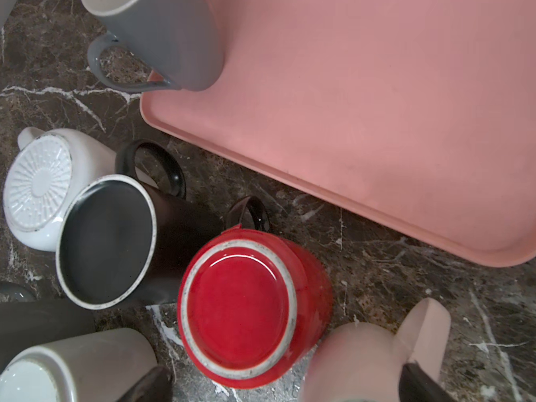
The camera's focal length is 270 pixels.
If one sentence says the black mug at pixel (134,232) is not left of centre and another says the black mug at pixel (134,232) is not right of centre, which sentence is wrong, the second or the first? The first.
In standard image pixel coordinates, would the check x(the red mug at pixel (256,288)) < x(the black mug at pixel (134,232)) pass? No.
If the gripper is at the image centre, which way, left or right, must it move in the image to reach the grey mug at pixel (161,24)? Left.
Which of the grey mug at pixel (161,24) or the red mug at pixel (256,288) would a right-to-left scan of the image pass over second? The grey mug.
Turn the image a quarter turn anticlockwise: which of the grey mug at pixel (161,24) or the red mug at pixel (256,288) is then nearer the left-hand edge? The grey mug.
